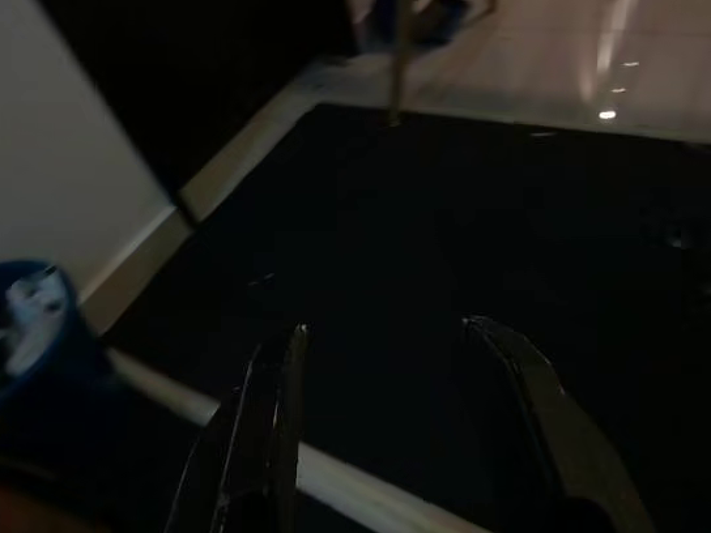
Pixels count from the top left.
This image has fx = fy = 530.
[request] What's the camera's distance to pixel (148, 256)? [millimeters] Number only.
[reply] 1204
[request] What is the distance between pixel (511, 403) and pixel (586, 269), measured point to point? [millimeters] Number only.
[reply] 944
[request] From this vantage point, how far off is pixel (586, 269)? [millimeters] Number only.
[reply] 945
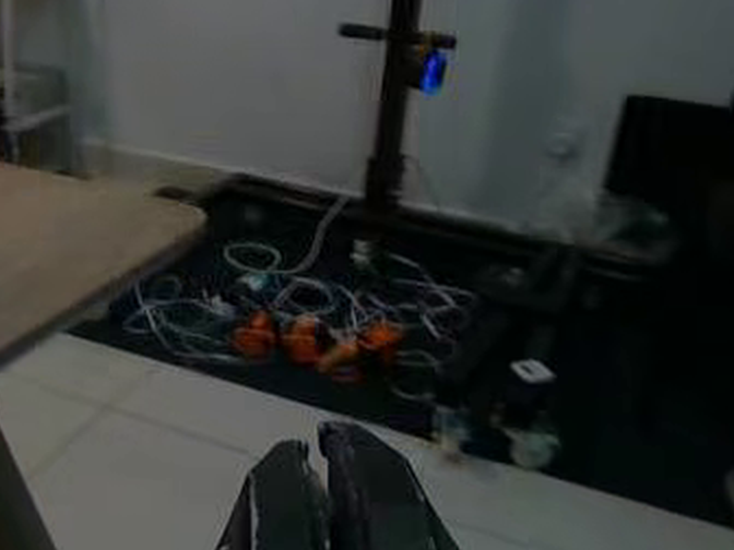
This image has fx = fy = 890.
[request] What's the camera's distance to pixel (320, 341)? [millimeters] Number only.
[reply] 1779
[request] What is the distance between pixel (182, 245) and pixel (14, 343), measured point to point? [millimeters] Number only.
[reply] 147
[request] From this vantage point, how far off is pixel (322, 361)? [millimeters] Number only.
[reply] 1746
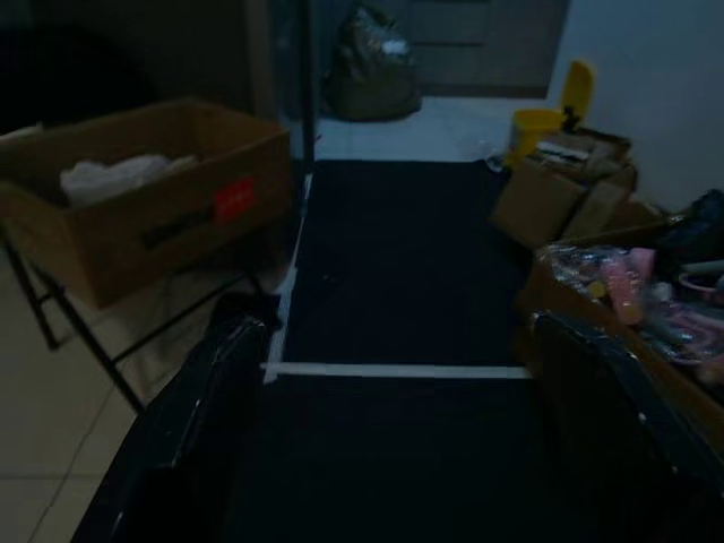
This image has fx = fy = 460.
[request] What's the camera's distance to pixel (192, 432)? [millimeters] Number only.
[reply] 68
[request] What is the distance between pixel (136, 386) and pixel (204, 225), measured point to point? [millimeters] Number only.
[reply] 487
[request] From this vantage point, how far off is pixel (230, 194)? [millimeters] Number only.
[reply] 827
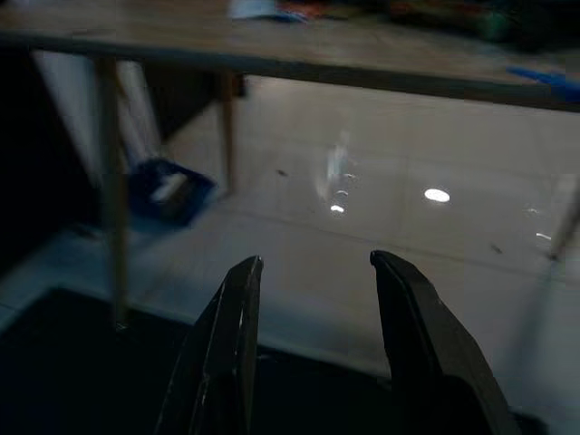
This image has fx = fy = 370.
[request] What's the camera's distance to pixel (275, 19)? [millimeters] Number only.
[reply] 498
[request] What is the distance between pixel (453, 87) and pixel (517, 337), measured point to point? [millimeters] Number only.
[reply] 862
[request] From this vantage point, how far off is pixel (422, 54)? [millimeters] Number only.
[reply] 373
